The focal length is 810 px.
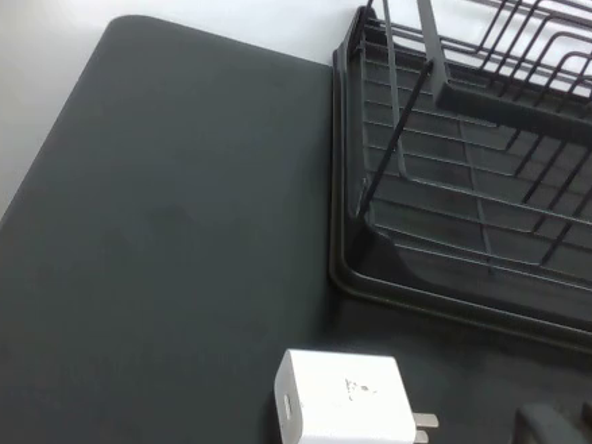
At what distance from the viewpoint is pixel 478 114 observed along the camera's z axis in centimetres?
38.4

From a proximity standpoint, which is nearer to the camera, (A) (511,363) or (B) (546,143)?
(A) (511,363)

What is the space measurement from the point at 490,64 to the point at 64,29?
37.3 cm

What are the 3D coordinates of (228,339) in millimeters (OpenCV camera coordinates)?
(-34, 60, 410)

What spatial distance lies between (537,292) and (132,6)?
417 mm

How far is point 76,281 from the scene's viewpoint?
412 millimetres

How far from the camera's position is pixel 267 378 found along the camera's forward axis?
1.298 ft

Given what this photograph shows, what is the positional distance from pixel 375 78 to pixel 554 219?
184 mm

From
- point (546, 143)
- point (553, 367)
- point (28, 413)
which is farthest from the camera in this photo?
point (546, 143)

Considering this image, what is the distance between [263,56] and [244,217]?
22.0 cm

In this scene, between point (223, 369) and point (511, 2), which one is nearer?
point (223, 369)

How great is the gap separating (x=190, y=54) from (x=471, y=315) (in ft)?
1.00

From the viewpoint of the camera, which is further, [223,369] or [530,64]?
[530,64]

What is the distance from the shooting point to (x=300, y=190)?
1.751 feet

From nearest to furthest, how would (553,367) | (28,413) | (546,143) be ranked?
(28,413) → (553,367) → (546,143)

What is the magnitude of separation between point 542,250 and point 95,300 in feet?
0.97

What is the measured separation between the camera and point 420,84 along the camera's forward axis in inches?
16.87

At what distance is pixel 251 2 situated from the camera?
2.287 feet

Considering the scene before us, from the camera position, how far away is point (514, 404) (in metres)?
0.43

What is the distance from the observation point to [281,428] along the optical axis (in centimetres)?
36.8

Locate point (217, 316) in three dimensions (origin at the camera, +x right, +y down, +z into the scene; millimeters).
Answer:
(-41, 49, 420)

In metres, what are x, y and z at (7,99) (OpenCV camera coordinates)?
(-0.270, -0.115, 0.760)

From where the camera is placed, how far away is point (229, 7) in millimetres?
700
